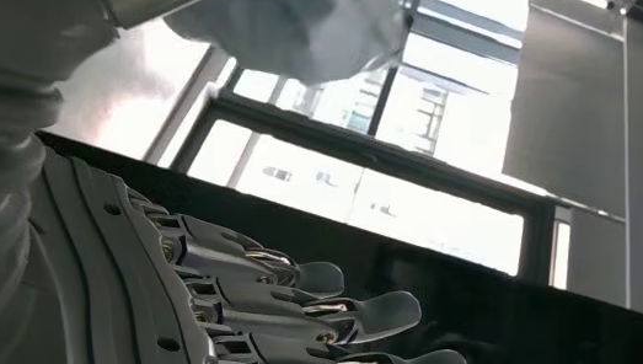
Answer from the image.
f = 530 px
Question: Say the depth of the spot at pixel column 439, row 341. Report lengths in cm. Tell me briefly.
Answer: Looks like 47.1 cm.

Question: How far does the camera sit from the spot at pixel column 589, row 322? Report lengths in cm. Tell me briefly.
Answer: It's about 49.5 cm away.

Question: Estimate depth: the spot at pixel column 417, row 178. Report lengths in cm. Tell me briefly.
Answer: It's about 275.9 cm away.

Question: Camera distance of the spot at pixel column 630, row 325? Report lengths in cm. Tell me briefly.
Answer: 49.8 cm from the camera.

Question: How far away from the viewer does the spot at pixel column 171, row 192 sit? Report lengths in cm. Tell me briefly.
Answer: Roughly 49.9 cm from the viewpoint.

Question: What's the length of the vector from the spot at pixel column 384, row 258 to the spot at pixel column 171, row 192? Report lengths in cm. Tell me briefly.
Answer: It comes to 20.3 cm.

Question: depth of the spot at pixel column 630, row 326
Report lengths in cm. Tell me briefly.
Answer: Close to 49.7 cm.

